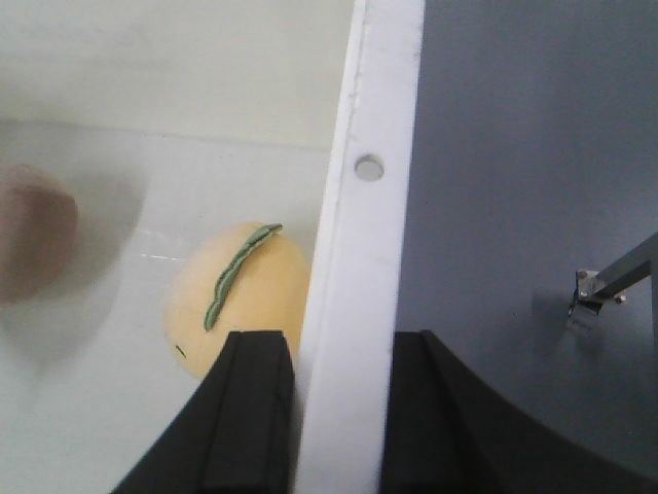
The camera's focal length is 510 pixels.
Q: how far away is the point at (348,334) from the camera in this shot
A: 92 mm
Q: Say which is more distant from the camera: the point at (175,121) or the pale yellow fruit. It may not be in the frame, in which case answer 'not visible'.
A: the point at (175,121)
